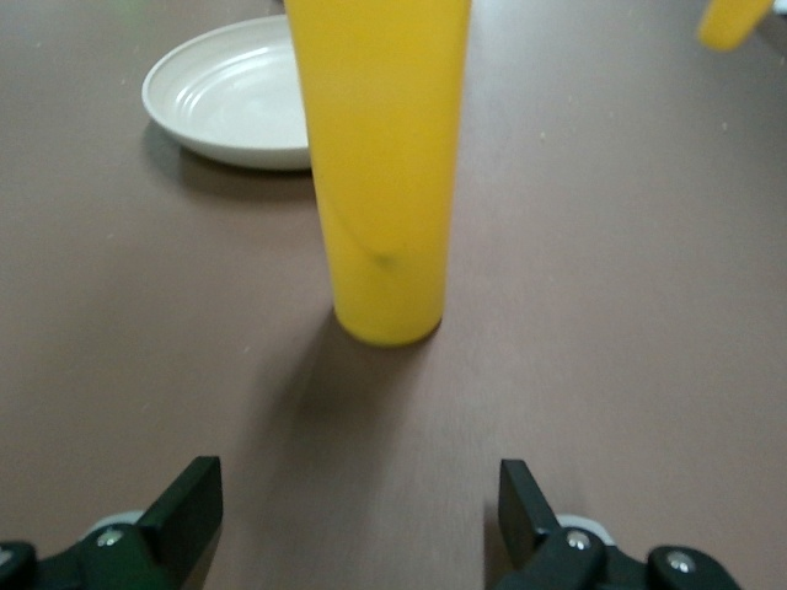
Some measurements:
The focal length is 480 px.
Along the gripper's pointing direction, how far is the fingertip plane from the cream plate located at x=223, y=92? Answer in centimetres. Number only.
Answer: 18.5
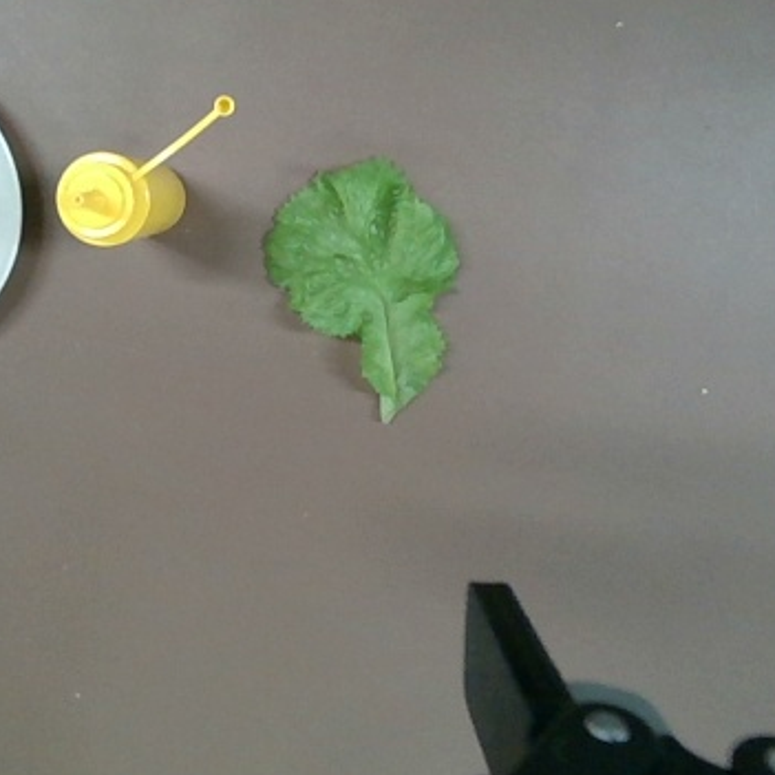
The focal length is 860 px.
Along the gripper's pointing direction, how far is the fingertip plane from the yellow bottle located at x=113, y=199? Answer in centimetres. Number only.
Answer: 26.6
